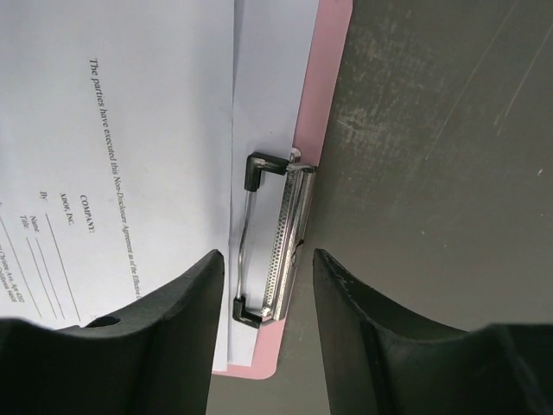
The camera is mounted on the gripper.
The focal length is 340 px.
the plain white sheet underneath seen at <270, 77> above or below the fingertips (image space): above
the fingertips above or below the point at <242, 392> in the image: above
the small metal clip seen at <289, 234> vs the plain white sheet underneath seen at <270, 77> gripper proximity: the small metal clip
